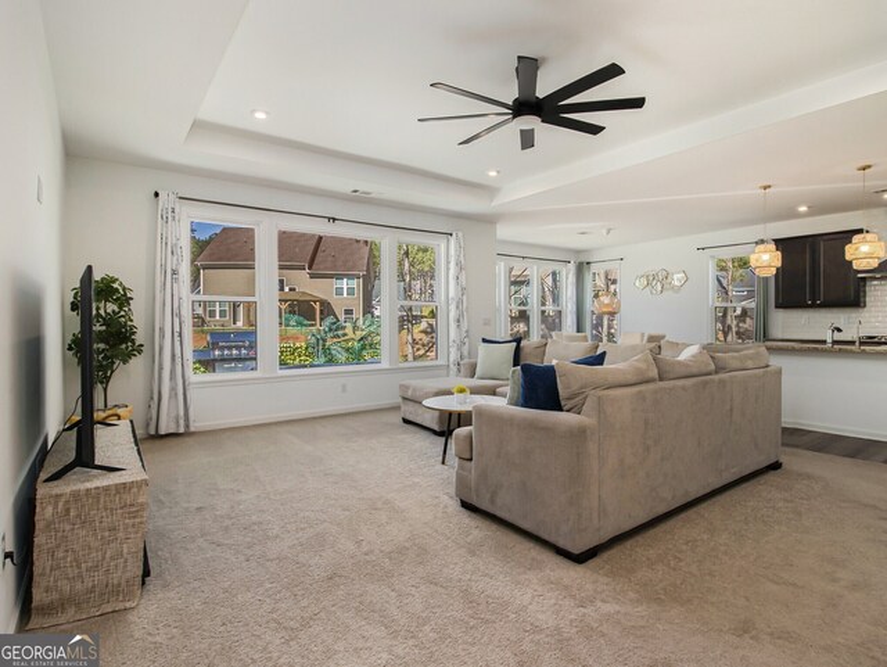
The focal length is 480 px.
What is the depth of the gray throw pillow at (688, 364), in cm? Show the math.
Endpoints: (657, 369), (712, 361)
True size ≈ 35.4 cm
Apparent size = √((712 - 657)² + (369 - 361)²) = 56 px
Depth = focal length × true size / apparent size = 480 × 35.4 / 56 = 303.4 cm
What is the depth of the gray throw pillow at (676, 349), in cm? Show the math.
Endpoints: (660, 345), (693, 350)
True size ≈ 31.4 cm
Apparent size = √((693 - 660)² + (350 - 345)²) = 33 px
Depth = focal length × true size / apparent size = 480 × 31.4 / 33 = 456.7 cm
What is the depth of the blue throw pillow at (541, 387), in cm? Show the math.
Endpoints: (541, 363), (541, 410)
True size ≈ 25.2 cm
Apparent size = 410 - 363 = 47 px
Depth = focal length × true size / apparent size = 480 × 25.2 / 47 = 257.4 cm
